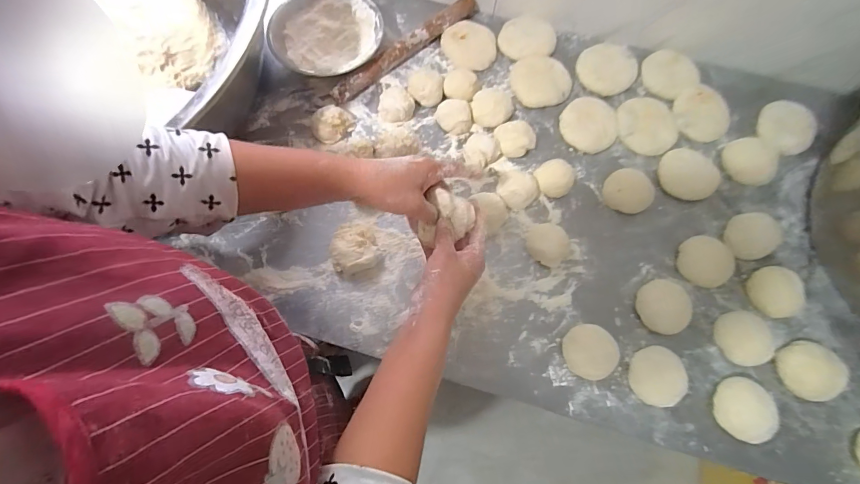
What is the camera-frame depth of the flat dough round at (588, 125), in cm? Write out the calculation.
Opposite edges: (558, 125), (617, 125)
Physical span across the line of sight ~ 9.3 cm
Span in the image = 617 - 558 = 59 px
Focal length ~ 390 px
Depth = focal length * physical span / span in the image = 390 * 9.3 / 59 = 61.5 cm
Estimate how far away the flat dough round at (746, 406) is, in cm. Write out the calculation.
Opposite edges: (747, 377), (747, 443)
Physical span across the line of sight ~ 7.9 cm
Span in the image = 443 - 377 = 66 px
Depth = focal length * physical span / span in the image = 390 * 7.9 / 66 = 46.7 cm
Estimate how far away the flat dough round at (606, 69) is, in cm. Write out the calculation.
Opposite edges: (575, 69), (638, 69)
Physical span across the line of sight ~ 10.3 cm
Span in the image = 638 - 575 = 63 px
Depth = focal length * physical span / span in the image = 390 * 10.3 / 63 = 63.8 cm
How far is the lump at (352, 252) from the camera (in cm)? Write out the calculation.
Opposite edges: (355, 220), (355, 275)
Physical span across the line of sight ~ 7.6 cm
Span in the image = 275 - 220 = 55 px
Depth = focal length * physical span / span in the image = 390 * 7.6 / 55 = 53.9 cm
